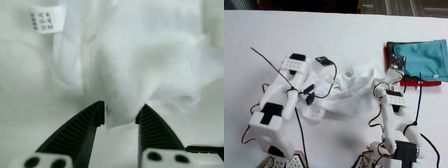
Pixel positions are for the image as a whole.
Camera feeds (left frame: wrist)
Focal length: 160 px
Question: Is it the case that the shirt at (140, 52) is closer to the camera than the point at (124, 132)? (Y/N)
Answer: Y

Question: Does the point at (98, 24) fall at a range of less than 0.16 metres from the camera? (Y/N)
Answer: Y

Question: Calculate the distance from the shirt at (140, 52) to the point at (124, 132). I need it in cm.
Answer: roughly 9.5 centimetres

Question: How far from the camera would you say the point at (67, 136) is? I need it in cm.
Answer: roughly 9.2 centimetres

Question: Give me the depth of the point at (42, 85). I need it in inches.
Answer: roughly 5.3 inches

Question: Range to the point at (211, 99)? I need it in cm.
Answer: roughly 16.2 centimetres

